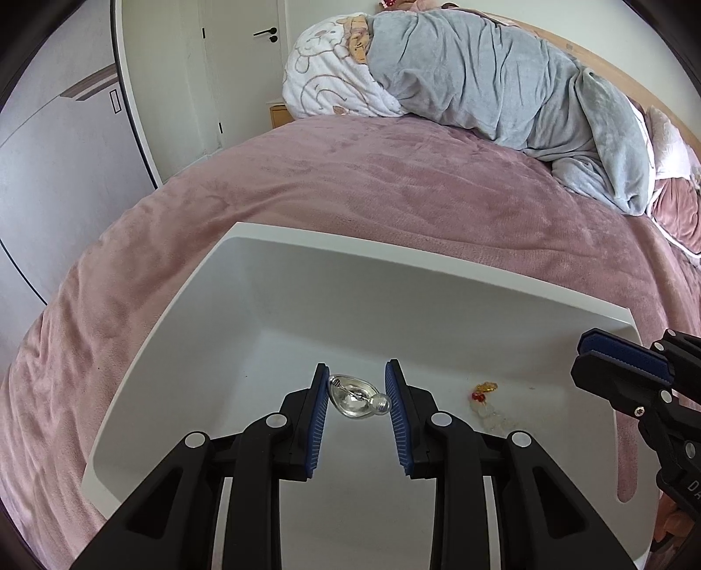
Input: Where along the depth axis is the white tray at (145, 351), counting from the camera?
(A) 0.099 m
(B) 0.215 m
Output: A
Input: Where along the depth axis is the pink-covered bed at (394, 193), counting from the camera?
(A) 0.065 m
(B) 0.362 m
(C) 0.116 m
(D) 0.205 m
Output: B
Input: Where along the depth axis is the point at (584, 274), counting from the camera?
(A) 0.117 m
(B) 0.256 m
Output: B
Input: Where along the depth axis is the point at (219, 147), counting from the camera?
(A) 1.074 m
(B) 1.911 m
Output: B
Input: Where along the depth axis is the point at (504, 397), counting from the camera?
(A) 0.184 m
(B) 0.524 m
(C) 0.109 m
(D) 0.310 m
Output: A
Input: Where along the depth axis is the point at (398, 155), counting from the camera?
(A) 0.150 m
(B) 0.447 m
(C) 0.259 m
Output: B
